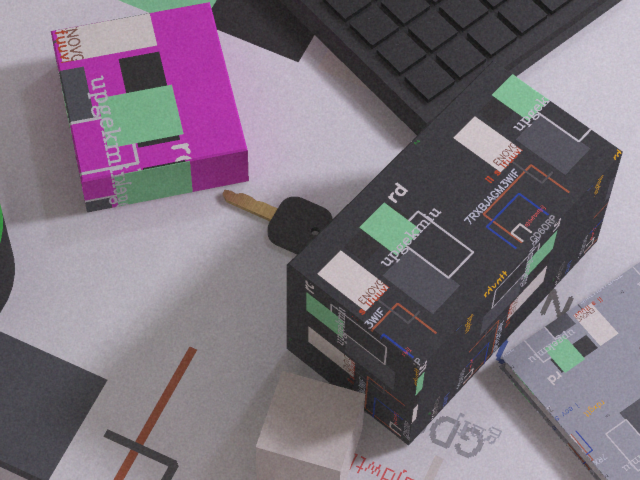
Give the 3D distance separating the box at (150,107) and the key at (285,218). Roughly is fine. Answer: 8 cm
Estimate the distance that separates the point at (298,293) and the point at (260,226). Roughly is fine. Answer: 9 cm
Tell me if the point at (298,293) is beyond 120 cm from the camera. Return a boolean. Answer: false
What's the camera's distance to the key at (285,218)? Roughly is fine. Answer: 83 cm
